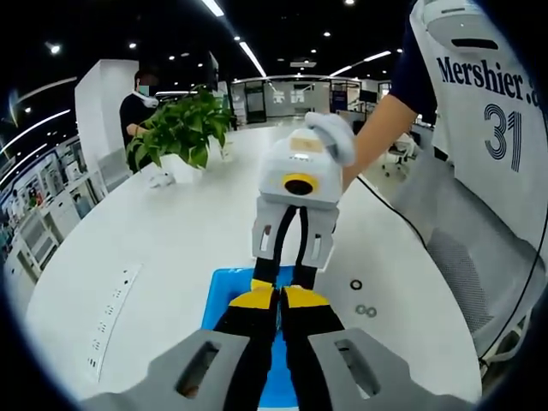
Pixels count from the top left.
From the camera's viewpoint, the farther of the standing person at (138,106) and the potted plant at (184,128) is the standing person.
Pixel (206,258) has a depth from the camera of 30.2 centimeters.
